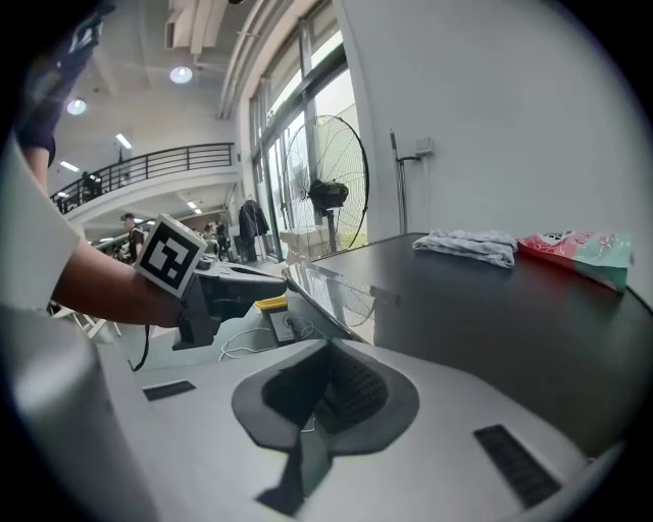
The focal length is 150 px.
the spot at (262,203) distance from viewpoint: 3521 mm.
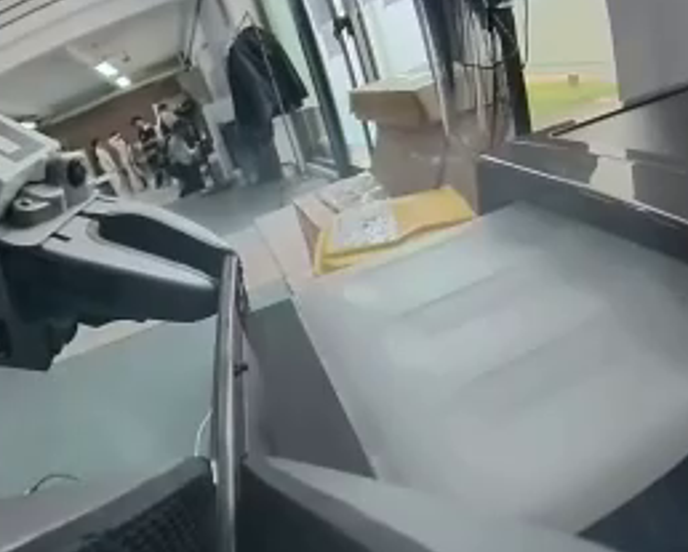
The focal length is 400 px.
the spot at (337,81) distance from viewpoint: 2998 mm.
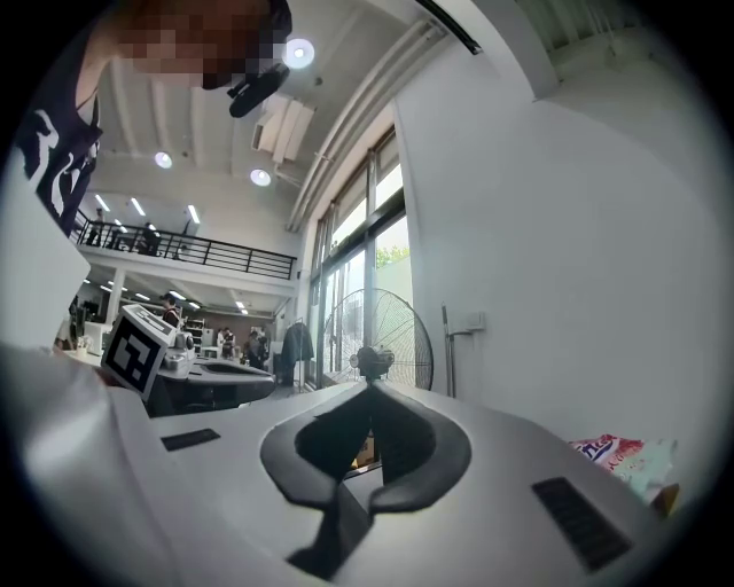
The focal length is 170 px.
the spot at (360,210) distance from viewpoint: 2856 mm.
